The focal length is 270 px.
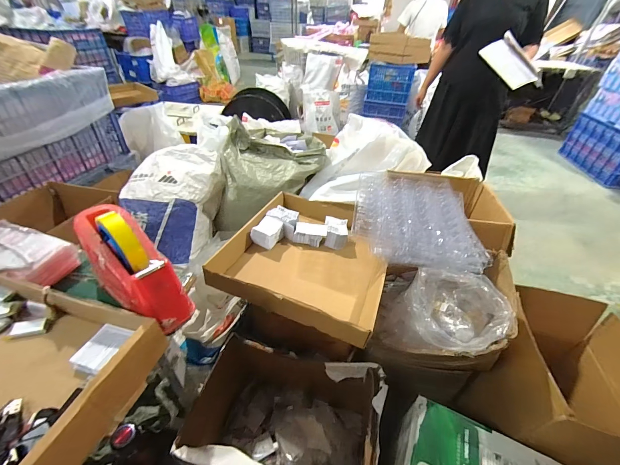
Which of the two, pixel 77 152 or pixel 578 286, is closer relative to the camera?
pixel 77 152

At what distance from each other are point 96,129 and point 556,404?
195.8 cm

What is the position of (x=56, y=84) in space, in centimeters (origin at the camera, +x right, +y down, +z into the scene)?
(-101.6, -59.2, 110.0)

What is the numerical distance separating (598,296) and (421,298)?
1535 millimetres

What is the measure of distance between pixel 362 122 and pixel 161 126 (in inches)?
40.35

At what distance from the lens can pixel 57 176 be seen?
47.72 inches

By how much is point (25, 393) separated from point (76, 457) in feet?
0.409

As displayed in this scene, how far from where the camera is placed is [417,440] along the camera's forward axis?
0.621m

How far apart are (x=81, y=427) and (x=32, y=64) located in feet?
5.246

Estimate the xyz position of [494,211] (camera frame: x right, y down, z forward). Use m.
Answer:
(0.599, -0.068, 0.892)

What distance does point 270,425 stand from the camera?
2.715ft

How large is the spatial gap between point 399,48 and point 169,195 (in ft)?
6.999

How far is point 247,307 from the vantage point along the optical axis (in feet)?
2.558

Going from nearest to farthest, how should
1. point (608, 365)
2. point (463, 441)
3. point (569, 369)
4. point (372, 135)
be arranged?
point (463, 441) → point (608, 365) → point (569, 369) → point (372, 135)

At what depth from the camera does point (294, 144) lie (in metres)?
1.418

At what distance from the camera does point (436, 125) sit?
182.9 cm

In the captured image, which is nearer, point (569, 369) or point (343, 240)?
point (343, 240)

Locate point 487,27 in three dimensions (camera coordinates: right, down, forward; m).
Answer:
(0.960, -1.112, 1.489)

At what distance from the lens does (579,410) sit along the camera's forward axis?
0.825 m

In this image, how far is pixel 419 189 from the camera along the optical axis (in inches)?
30.64

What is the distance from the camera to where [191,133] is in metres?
1.840

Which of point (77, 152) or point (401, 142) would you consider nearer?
point (401, 142)

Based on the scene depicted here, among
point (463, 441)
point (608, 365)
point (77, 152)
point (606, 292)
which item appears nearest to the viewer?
point (463, 441)
